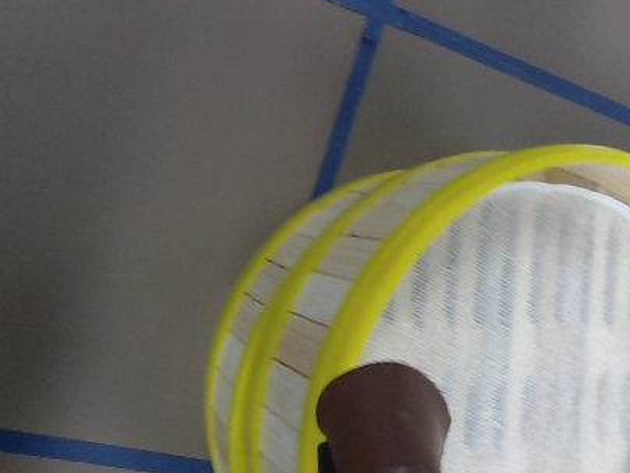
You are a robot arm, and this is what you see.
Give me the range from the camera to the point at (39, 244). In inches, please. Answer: 12.3in.
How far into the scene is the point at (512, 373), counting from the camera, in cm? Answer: 30.0cm, roughly.
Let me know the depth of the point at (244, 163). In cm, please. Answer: The depth is 34.1cm.
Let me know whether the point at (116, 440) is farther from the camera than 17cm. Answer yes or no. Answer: Yes.
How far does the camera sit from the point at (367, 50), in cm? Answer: That's 35.6cm.
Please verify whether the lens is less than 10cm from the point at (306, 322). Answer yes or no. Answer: No.
